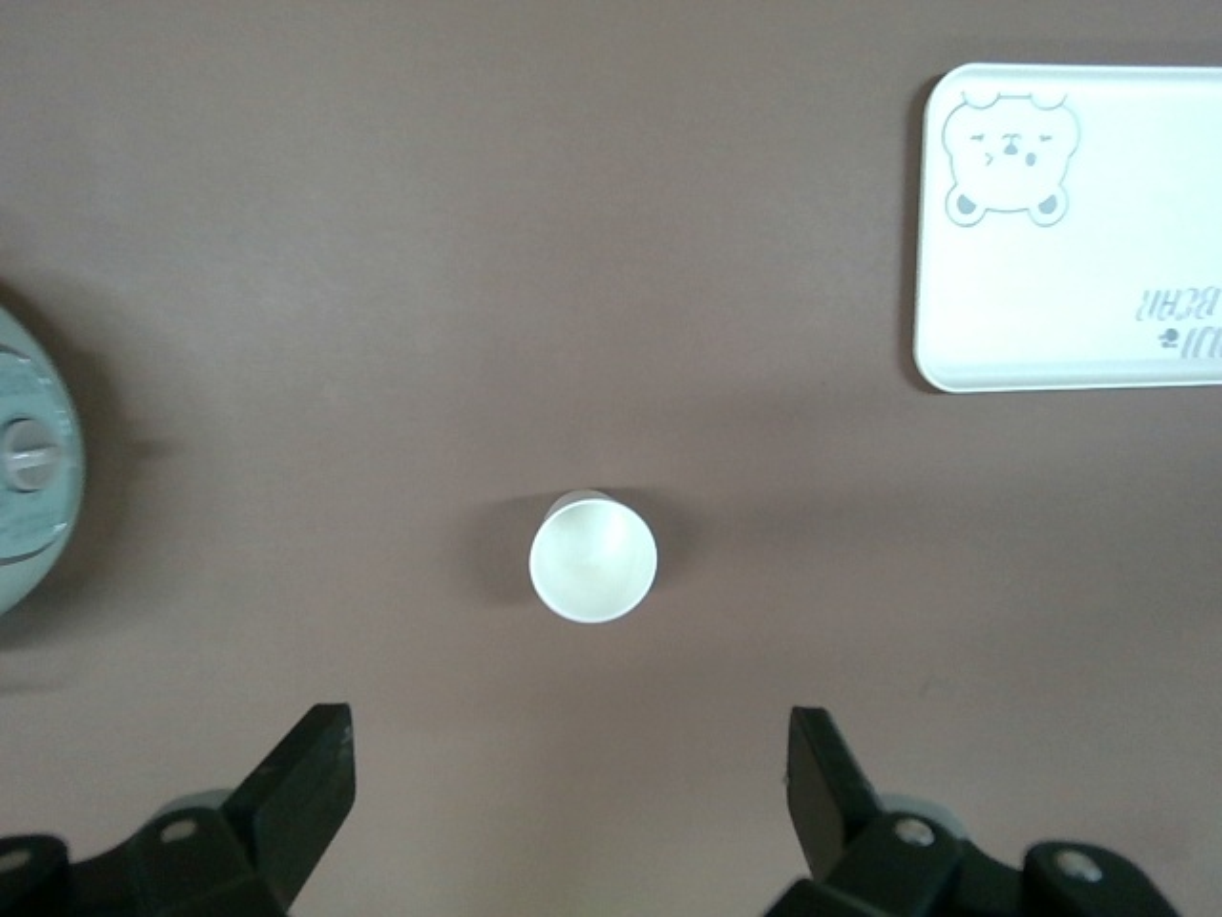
Input: How wide do my fingers need to spread to hold the cup at (596, 549) (millimeters)? Answer in JSON.
Output: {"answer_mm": 74}
Input: From where this photo was taken, how far away is the cup at (596, 549) (millimeters)? Answer in JSON.
Output: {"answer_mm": 447}
